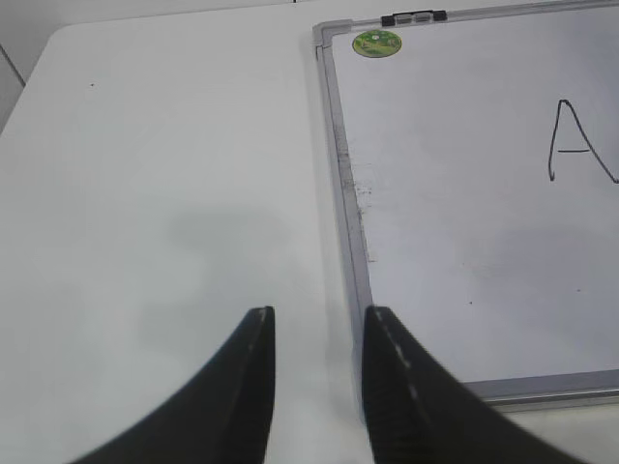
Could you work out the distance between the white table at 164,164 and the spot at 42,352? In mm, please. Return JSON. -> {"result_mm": 191}
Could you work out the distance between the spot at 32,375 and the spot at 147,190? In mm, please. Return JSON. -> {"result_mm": 174}
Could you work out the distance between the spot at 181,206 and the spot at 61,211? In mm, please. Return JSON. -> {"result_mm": 107}
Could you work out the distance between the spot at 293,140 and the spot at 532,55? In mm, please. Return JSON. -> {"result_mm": 276}
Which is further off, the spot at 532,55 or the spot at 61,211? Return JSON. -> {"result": "spot at 532,55"}
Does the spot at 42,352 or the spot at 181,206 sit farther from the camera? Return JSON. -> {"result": "spot at 181,206"}
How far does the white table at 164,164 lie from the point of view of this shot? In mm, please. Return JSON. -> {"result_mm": 454}
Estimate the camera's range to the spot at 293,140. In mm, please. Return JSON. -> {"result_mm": 462}
